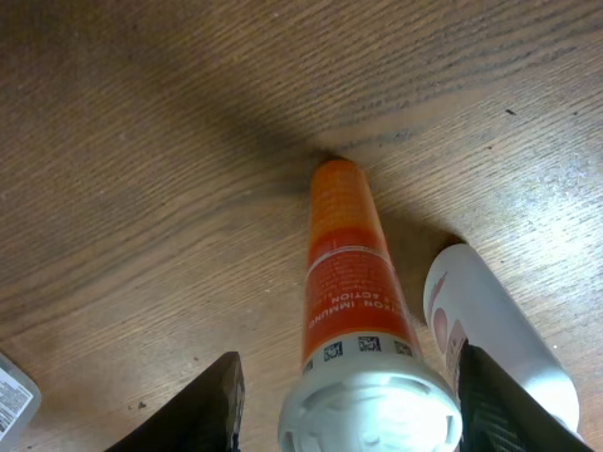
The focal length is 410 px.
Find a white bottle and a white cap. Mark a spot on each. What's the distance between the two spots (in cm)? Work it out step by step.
White bottle: pixel (471, 309), depth: about 16.7 cm
White cap: pixel (371, 403), depth: about 6.9 cm
Difference across the image: about 5.0 cm
Depth difference = 16.7 - 6.9 = 9.8 cm
Distance = sqrt(difference across the image^2 + depth difference^2) = sqrt(5.0^2 + 9.8^2) = 11.0 cm
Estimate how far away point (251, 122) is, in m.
0.182
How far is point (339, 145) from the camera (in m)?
0.188
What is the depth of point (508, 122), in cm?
18.7
